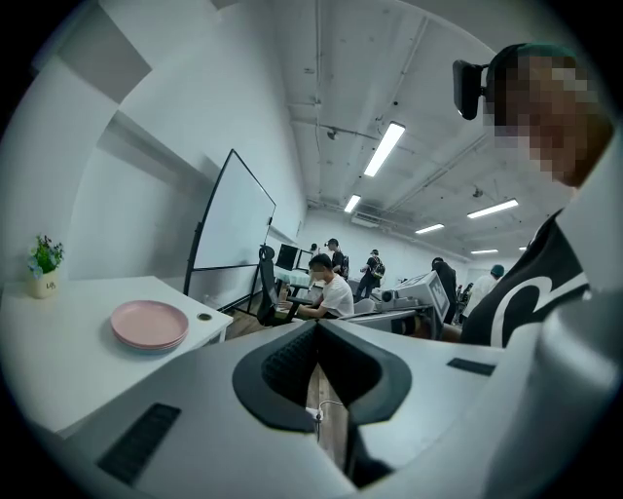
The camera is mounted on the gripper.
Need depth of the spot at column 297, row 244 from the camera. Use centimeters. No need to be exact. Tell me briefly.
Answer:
The distance from the camera to the spot at column 297, row 244 is 503 cm.
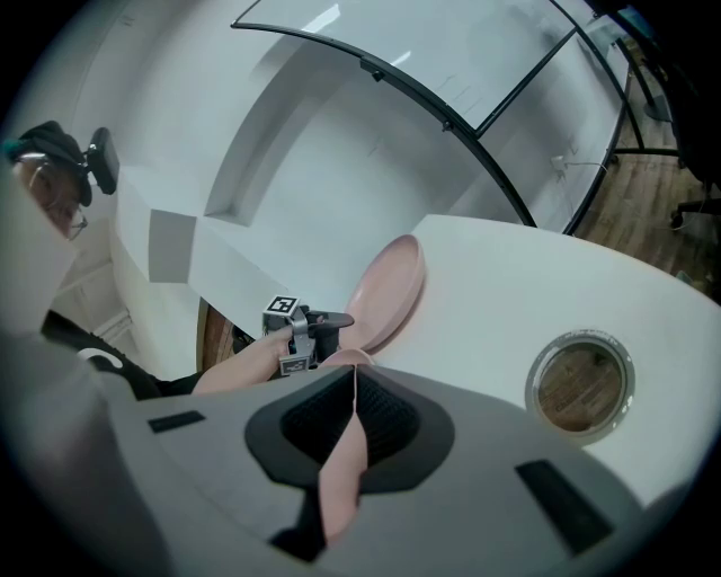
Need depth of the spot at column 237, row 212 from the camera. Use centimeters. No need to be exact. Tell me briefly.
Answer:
The distance from the camera to the spot at column 237, row 212 is 70 cm.
